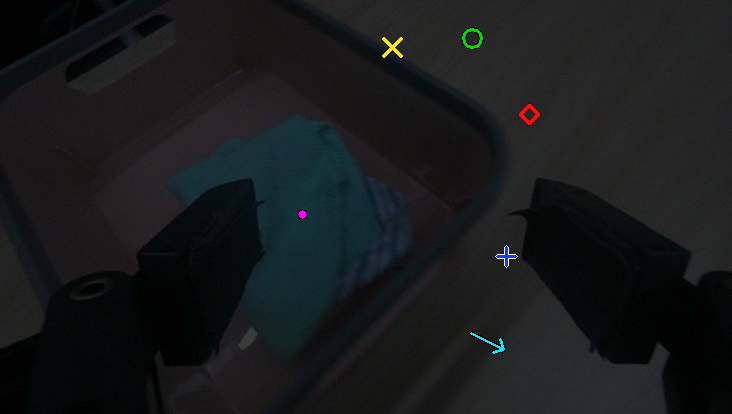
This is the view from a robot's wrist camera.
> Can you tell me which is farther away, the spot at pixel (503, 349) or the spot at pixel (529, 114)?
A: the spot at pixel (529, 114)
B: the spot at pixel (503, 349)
A
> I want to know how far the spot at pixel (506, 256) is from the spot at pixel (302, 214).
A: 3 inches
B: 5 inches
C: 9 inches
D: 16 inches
B
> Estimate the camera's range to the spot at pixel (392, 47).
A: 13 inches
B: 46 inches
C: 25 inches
A
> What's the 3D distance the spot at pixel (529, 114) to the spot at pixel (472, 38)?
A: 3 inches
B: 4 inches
B
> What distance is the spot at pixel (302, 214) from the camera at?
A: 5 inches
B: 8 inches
B
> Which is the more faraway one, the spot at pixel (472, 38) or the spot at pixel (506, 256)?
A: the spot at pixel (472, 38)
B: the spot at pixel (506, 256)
A
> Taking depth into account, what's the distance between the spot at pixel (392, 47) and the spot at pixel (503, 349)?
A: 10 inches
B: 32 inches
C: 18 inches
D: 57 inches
A
